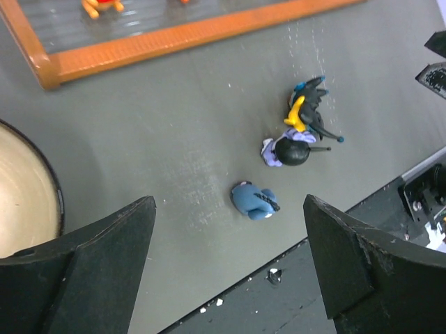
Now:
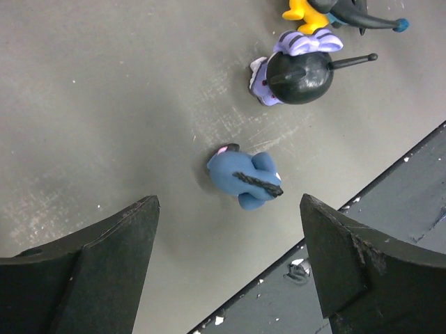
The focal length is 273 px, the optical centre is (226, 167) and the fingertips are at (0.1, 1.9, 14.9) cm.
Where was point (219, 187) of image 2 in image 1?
[237, 205]
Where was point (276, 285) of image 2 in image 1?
[259, 285]
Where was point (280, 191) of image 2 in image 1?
[278, 208]
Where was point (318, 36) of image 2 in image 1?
[305, 133]
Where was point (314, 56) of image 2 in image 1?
[301, 142]
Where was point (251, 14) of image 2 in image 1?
[268, 116]
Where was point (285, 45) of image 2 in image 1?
[290, 134]
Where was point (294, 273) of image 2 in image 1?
[271, 278]
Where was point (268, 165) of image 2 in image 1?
[271, 195]
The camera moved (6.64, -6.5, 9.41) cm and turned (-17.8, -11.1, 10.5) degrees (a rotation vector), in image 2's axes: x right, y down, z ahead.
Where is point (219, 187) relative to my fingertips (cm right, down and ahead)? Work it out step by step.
Match in image 1: (237, 205)
Lens distortion: small
Corrected for the turn = (237, 205) rotated by (17.8, 11.1, -10.5) degrees = (291, 112)
Shift in y = 112 - 187 = -75 px
Pixels from centre = 112 - 167 = -55 px
Depth = (focal length · move down - pixels from centre · move ahead) / shift = (273 · (-6.5) - (-55) · 9.41) / (-75) = (-1774.5 - (-517.55)) / (-75) = -1256.95 / (-75) = 16.8 cm
Right of the camera = (x - centre x) · depth / focal length = (219 - 226) · 16.8 / 273 = -0.4 cm
Down from the camera = (y - centre y) · depth / focal length = (187 - 167) · 16.8 / 273 = 1.2 cm
From the fingertips = (right, down, depth) - fingertips = (-0.4, 1.2, 16.8) - (0.1, 1.9, 14.9) = (-0.5, -0.7, 1.9) cm
Between the fingers? no
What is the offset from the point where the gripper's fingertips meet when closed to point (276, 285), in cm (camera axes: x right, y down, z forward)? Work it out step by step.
Match in image 1: (259, 285)
Lens distortion: small
Corrected for the turn = (259, 285) rotated by (17.8, 11.1, -10.5) degrees = (323, 185)
Shift in y = 185 - 285 = -100 px
Pixels from centre = 185 - 167 = 18 px
Depth = (focal length · move down - pixels from centre · move ahead) / shift = (273 · (-6.5) - 18 · 9.41) / (-100) = (-1774.5 - 169.38) / (-100) = -1943.88 / (-100) = 19.4 cm
Right of the camera = (x - centre x) · depth / focal length = (276 - 226) · 19.4 / 273 = 3.6 cm
Down from the camera = (y - centre y) · depth / focal length = (285 - 167) · 19.4 / 273 = 8.4 cm
From the fingertips = (right, down, depth) - fingertips = (3.6, 8.4, 19.4) - (0.1, 1.9, 14.9) = (3.5, 6.5, 4.5) cm
Between the fingers? no
